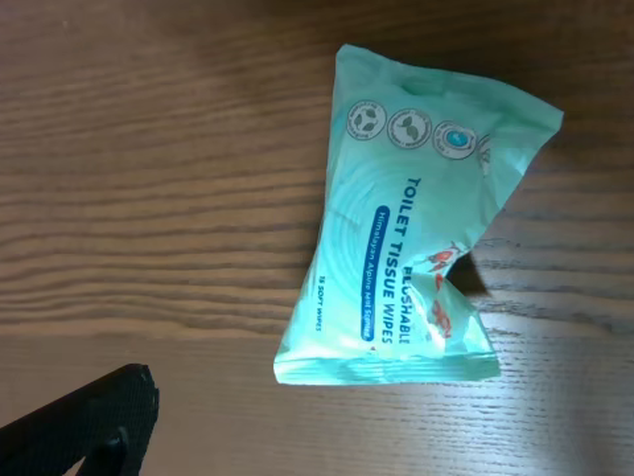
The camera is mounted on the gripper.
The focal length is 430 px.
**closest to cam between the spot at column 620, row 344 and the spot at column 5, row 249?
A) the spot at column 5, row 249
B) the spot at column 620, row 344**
B

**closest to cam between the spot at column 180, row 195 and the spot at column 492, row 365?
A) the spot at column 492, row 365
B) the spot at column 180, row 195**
A

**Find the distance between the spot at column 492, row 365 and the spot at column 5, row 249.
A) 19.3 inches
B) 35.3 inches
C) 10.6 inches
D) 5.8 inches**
C

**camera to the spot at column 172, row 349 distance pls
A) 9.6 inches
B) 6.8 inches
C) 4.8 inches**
A

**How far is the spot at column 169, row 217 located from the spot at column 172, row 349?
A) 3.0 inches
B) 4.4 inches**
A

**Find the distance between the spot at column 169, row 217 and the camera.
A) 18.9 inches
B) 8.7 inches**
B

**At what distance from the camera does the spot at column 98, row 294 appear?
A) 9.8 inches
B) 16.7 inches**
A

